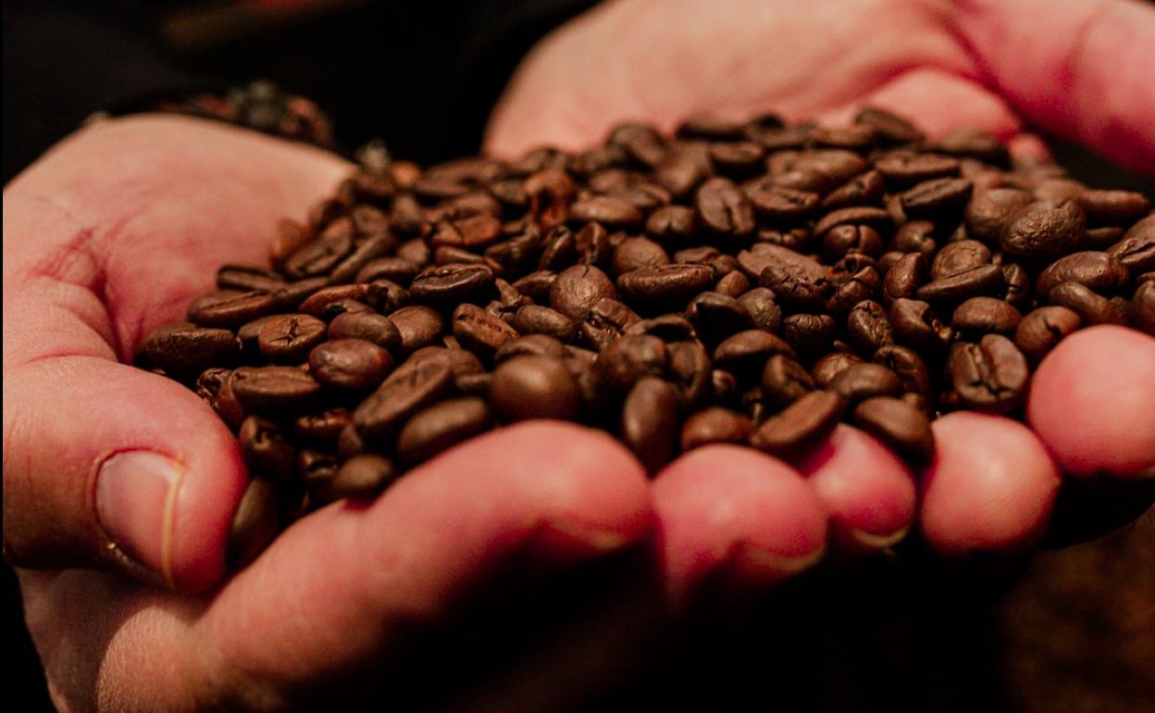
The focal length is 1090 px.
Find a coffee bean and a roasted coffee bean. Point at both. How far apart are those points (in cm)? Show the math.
Coffee bean: at (800, 424), depth ≈ 11.1 cm
Roasted coffee bean: at (403, 395), depth ≈ 11.4 cm
Offset across the image ≈ 4.1 cm
Depth offset = 11.4 - 11.1 = 0.3 cm
Total distance = √(offset across the image² + depth offset²) = √(4.1² + 0.3²) = 4.1 cm
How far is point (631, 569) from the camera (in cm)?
10.2
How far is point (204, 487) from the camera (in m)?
0.110
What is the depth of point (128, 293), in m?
0.147
